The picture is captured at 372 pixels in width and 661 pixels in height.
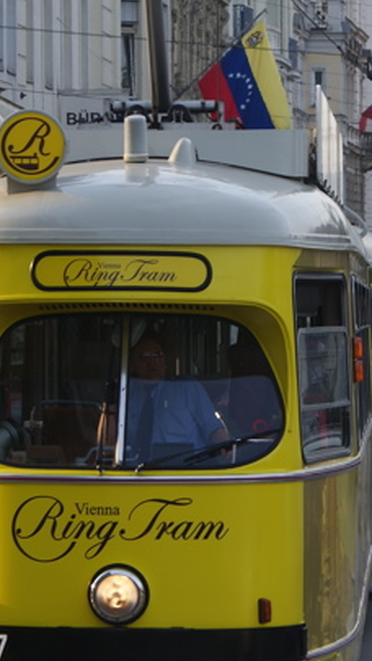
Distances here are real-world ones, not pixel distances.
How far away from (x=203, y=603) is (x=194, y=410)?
2.69ft

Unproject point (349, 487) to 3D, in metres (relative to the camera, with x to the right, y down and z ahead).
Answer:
(0.78, 0.75, 10.61)

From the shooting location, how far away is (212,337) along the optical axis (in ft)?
31.3

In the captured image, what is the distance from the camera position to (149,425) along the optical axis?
9.37m

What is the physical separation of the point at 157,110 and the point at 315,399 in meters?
3.84

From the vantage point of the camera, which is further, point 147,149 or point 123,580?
point 147,149

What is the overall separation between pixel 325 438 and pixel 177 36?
46461mm

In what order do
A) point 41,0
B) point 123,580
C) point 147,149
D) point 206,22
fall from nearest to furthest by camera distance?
point 123,580 → point 147,149 → point 41,0 → point 206,22

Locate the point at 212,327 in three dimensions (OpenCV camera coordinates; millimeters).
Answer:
(115, -14, 9525)

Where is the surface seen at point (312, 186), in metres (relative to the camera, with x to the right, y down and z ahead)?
(0.63, -0.72, 11.09)

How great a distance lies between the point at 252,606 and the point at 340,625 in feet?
3.23

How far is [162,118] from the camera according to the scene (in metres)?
13.4

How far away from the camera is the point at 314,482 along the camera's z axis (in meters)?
9.65

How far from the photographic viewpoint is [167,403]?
9.41m

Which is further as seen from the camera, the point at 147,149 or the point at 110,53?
the point at 110,53

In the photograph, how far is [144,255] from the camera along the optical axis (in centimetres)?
934

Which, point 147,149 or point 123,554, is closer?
point 123,554

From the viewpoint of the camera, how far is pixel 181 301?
9.38 meters

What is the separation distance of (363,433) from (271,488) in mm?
2623

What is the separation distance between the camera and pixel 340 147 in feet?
43.8

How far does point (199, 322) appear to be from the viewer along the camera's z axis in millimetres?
9471

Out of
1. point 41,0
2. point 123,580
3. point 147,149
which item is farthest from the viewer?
point 41,0

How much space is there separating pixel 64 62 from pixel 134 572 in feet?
119
